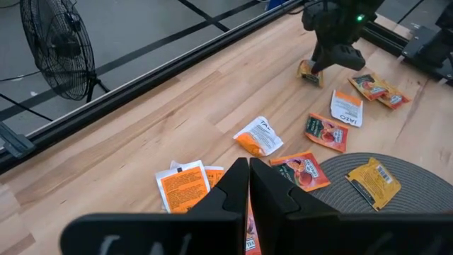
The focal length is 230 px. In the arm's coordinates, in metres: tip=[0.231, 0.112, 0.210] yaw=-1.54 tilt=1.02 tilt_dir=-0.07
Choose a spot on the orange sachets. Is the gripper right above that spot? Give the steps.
Orange sachets: pixel (185, 185)
Where the gripper would land: (209, 254)
Error right in the image ≈ -0.038 m
Error up in the image ≈ 0.080 m
Image right, in the arm's axes = (cos(yaw), sin(yaw)) = (cos(-1.54), sin(-1.54)) = (0.031, -1.000)
Image up, in the arm's axes = (-sin(yaw), cos(yaw)) = (1.000, 0.031)
Move = error right * image right + error up * image up = -0.038 * (0.031, -1.000) + 0.080 * (1.000, 0.031) = (0.079, 0.040) m
Target = tip + move = (0.231, 0.112) + (0.079, 0.040) = (0.310, 0.152) m
Length of the move = sqrt(0.079^2 + 0.040^2) = 0.089 m
Lined up (within 0.02 m)? 0.089 >= 0.02, so no
